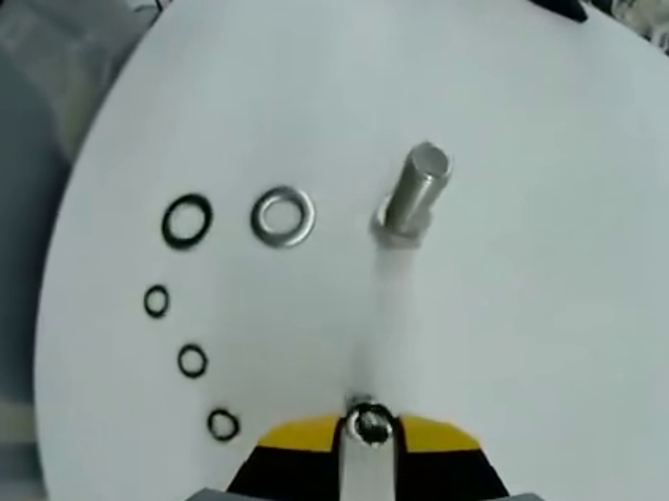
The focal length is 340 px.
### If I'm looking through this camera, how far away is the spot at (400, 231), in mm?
It's about 171 mm away.

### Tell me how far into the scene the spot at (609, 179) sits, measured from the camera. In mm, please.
I'd say 202 mm.

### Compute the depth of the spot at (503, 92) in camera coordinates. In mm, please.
Looks like 222 mm.

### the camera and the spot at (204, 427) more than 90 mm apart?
yes

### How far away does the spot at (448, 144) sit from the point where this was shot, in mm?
Depth: 203 mm.

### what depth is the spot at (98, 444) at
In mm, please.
Close to 143 mm.

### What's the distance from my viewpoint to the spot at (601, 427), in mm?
Maybe 145 mm.

